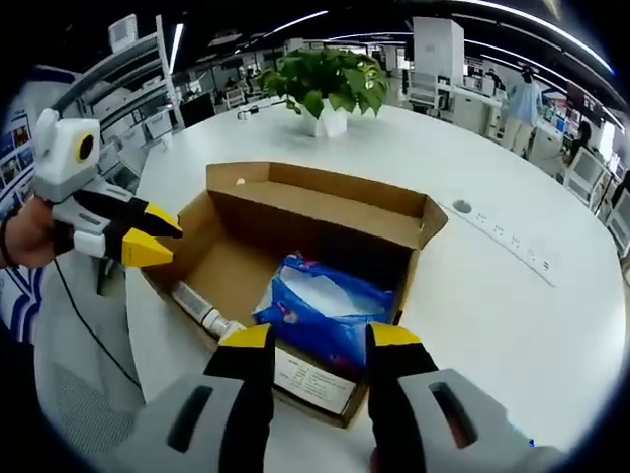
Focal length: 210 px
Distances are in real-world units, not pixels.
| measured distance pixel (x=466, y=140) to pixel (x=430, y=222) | 0.624 metres |
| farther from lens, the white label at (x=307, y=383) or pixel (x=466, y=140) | pixel (x=466, y=140) |
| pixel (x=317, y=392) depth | 0.122 metres |
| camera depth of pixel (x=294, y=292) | 0.194 metres |
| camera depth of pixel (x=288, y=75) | 0.433 metres |
